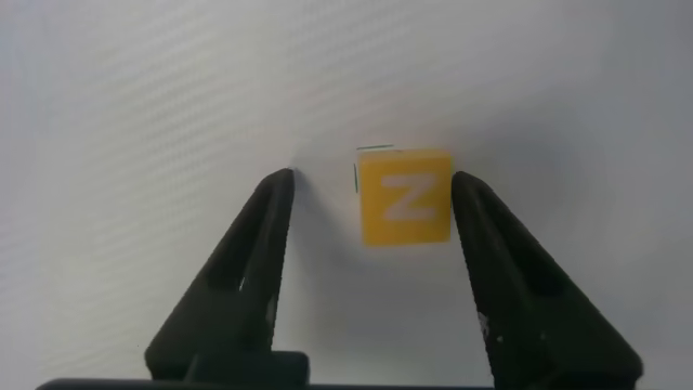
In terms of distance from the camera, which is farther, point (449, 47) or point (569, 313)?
point (449, 47)

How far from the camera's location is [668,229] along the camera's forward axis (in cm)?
13.4

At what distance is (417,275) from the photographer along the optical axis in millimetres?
140

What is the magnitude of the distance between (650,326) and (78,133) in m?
0.237

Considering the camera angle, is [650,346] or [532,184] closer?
[532,184]

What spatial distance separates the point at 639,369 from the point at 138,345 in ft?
0.557

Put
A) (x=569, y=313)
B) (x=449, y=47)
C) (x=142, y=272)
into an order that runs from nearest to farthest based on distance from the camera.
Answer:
(x=569, y=313) → (x=449, y=47) → (x=142, y=272)

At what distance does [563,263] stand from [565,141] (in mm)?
49

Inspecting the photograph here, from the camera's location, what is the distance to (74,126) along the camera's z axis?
0.122 meters

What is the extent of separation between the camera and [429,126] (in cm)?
12.2

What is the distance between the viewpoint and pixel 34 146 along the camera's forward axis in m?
0.124

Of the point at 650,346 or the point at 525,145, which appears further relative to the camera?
the point at 650,346

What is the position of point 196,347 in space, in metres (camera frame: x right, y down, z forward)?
(-0.031, 0.031, 0.074)

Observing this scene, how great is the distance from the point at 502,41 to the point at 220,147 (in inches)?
4.01

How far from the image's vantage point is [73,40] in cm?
11.4

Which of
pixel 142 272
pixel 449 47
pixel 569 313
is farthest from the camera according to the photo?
pixel 142 272

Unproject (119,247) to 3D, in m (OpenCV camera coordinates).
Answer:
(-0.087, 0.019, 0.136)

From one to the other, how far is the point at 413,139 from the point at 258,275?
7.0 centimetres

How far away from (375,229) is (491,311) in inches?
1.66

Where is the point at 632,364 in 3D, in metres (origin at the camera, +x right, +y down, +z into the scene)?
(0.059, 0.034, 0.070)

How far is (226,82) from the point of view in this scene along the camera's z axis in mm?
118

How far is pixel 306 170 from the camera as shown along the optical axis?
4.99 inches

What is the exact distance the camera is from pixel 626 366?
7.0 centimetres
